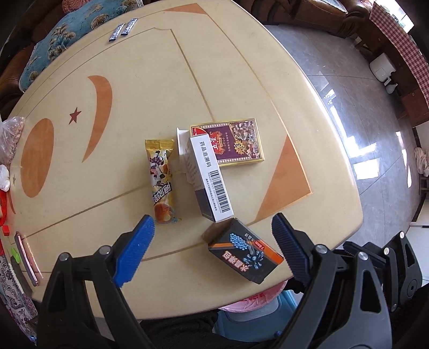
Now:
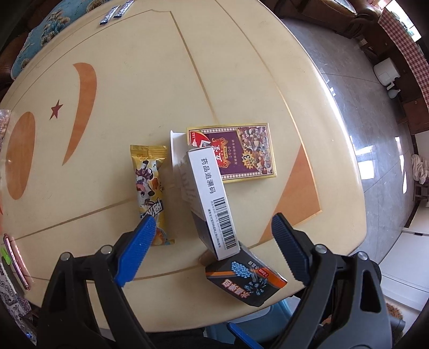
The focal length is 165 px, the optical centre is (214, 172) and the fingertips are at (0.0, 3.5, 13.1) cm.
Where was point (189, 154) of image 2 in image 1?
[191, 139]
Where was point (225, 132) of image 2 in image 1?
[219, 126]
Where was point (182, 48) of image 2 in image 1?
[183, 60]
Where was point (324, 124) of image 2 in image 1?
[309, 118]
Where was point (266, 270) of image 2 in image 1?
[262, 243]
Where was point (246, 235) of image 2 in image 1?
[242, 213]
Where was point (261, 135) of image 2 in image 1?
[249, 127]
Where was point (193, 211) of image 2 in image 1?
[196, 189]
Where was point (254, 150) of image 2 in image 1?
[244, 140]
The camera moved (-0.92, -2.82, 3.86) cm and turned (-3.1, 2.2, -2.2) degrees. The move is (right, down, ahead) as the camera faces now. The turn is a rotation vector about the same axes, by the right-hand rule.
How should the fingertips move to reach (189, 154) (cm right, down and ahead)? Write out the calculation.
Match in image 1: (191, 139)
Lens distortion: small
Corrected for the turn = (191, 139) rotated by (3.1, -2.2, 2.2) degrees = (186, 128)
Parallax in y = 128 − 154 = -26 px
Pixels from centre = 128 − 172 = -44 px
Depth = (focal length × move down − pixels from centre × move ahead) ÷ parallax = (165 × (-2.82) − (-44) × 3.86) ÷ (-26) = (-465.3 − (-169.84)) ÷ (-26) = -295.46 ÷ (-26) = 11.4 cm
Right of the camera = (x − centre x) × depth ÷ focal length = (189 − 214) × 11.4 ÷ 165 = -1.7 cm
Down from the camera = (y − centre y) × depth ÷ focal length = (154 − 172) × 11.4 ÷ 165 = -1.2 cm
Offset = (right, down, depth) − fingertips = (-1.7, -1.2, 11.4) − (0.0, 3.5, 13.1) = (-1.7, -4.7, -1.7) cm
Between the fingers? no
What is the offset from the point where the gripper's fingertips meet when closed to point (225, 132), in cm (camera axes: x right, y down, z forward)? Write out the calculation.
Match in image 1: (219, 126)
Lens distortion: small
Corrected for the turn = (219, 126) rotated by (3.1, -2.2, 2.2) degrees = (215, 116)
Parallax in y = 116 − 132 = -16 px
Pixels from centre = 116 − 172 = -56 px
Depth = (focal length × move down − pixels from centre × move ahead) ÷ parallax = (165 × (-2.82) − (-56) × 3.86) ÷ (-16) = (-465.3 − (-216.16)) ÷ (-16) = -249.14 ÷ (-16) = 15.6 cm
Right of the camera = (x − centre x) × depth ÷ focal length = (225 − 214) × 15.6 ÷ 165 = 1.0 cm
Down from the camera = (y − centre y) × depth ÷ focal length = (132 − 172) × 15.6 ÷ 165 = -3.8 cm
Offset = (right, down, depth) − fingertips = (1.0, -3.8, 15.6) − (0.0, 3.5, 13.1) = (1.0, -7.3, 2.5) cm
Between the fingers? no
